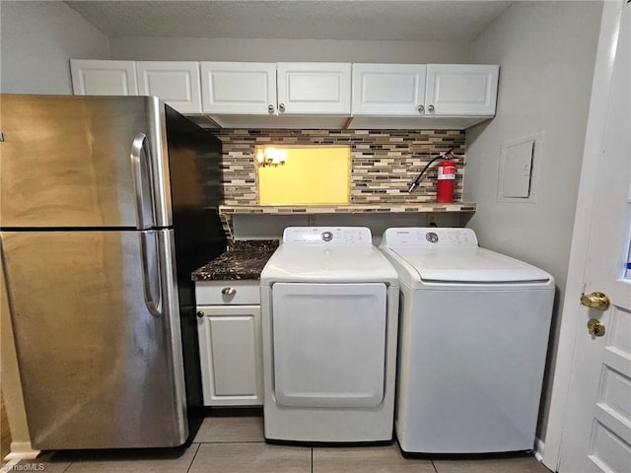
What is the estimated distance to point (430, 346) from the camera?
119 centimetres

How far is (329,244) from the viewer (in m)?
1.79

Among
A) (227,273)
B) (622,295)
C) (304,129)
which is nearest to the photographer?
(622,295)

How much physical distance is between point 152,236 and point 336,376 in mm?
1055

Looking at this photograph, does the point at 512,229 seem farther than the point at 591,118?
Yes

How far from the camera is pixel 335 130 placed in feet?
6.36

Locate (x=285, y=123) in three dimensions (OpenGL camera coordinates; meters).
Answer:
(-0.21, 0.78, -1.84)

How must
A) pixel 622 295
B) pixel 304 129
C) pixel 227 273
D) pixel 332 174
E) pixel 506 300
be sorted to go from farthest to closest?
pixel 332 174
pixel 304 129
pixel 227 273
pixel 506 300
pixel 622 295

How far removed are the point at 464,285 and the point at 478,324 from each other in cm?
19

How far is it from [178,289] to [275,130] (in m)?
1.26

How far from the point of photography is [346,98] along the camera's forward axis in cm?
158

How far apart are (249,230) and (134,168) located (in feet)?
3.23

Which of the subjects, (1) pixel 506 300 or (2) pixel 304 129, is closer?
(1) pixel 506 300

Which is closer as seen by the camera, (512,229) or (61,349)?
(61,349)

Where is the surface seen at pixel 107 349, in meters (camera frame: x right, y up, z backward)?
(-0.95, -0.52, -1.22)

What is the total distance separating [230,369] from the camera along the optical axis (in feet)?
4.91

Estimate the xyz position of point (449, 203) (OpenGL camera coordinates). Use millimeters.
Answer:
(934, 231, -1861)

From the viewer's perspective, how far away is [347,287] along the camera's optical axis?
1208 millimetres

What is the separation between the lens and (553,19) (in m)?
1.21

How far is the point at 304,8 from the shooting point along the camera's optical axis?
1.51 meters

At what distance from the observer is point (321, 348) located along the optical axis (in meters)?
1.26

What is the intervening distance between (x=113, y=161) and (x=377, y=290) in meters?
1.25

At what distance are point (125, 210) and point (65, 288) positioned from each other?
1.48 feet
